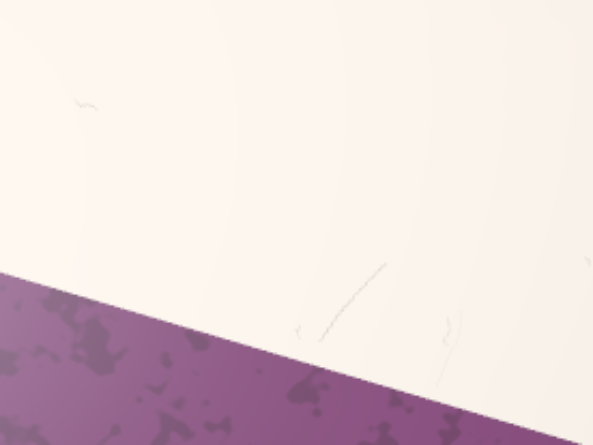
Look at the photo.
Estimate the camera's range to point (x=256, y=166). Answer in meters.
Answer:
approx. 0.266m
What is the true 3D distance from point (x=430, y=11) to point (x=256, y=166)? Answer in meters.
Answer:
approx. 0.051m
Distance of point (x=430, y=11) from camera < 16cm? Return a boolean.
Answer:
false
